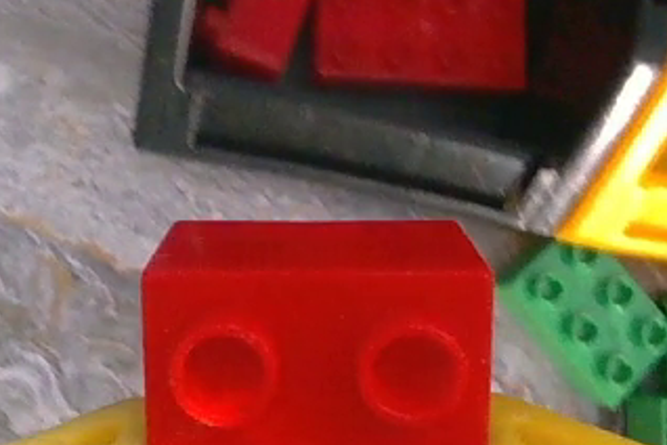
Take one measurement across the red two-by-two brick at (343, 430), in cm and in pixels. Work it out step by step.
Physical span ≈ 3.1 cm
Edge pixels: (147, 430), (487, 430)
Apparent span = 487 − 147 = 340 px
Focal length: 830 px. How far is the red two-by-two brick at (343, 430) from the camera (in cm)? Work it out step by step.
Depth = focal length × physical span ÷ apparent span = 830 × 3.1 ÷ 340 = 7.6 cm
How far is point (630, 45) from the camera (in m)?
0.195
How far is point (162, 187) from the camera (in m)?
0.247
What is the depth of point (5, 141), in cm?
24.1
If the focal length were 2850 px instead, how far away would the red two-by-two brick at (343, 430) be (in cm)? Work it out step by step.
Depth = focal length × physical span ÷ apparent span = 2850 × 3.1 ÷ 340 = 26.0 cm
